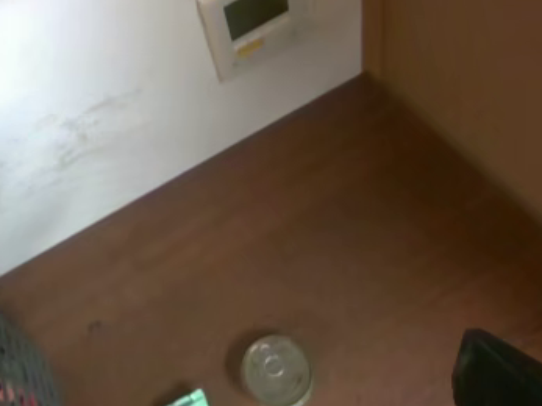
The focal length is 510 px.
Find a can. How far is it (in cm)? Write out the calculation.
Pixel: (277, 378)
Edge pixels: (250, 345), (305, 401)
Size in the image = √((305 − 250)² + (401 − 345)²) = 78 px
Real size ≈ 7.8 cm
Depth = focal length × real size / size in the image = 510 × 7.8 / 78 = 51.0 cm
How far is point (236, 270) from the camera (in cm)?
64.4
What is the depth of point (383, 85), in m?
0.754
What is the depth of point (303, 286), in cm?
61.1
